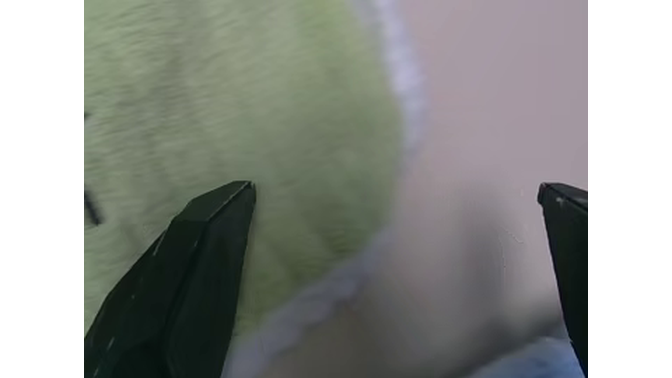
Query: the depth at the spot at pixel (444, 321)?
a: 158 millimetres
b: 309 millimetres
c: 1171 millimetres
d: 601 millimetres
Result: a
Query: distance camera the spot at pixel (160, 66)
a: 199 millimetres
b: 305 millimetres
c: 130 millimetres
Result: c
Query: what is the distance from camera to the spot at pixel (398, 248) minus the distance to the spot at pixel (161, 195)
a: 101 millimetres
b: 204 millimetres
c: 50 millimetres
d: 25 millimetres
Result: d
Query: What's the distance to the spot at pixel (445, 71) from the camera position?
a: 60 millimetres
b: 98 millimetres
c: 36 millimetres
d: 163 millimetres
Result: d
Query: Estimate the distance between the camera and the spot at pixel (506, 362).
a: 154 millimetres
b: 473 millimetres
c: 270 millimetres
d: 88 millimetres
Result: a
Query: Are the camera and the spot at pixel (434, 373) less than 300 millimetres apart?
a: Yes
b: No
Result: a
